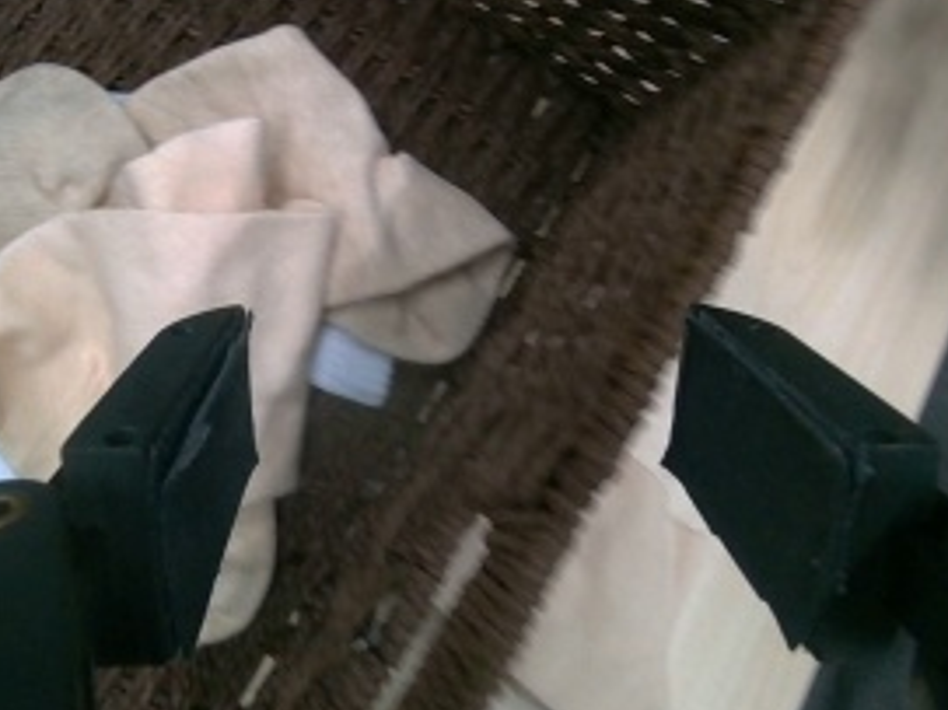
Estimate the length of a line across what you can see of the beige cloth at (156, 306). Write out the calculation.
Real size ≈ 13.8 cm
Opposite edges: (9, 460), (358, 97)
Size in pixels = sqrt((358 - 9)^2 + (460 - 97)^2) = 504 px
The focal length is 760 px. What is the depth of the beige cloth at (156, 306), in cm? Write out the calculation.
Distance from the camera = focal length * real size / size in pixels = 760 * 13.8 / 504 = 20.8 cm
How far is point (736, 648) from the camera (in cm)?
25.6
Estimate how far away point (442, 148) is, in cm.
25.8
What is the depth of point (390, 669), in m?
0.16
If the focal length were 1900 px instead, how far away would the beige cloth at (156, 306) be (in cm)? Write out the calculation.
Distance from the camera = focal length * real size / size in pixels = 1900 * 13.8 / 504 = 52.0 cm
